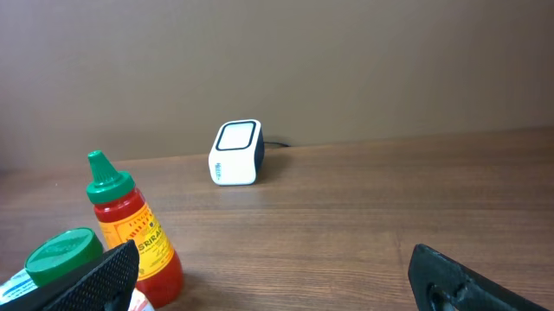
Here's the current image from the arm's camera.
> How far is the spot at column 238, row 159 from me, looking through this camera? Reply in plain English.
Estimated at 50 cm.
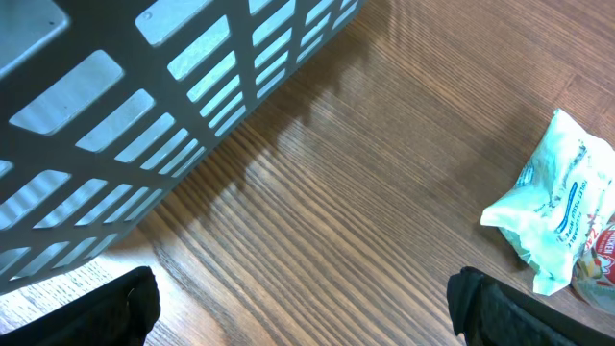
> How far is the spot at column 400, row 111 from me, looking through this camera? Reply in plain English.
Estimated at 26 cm.
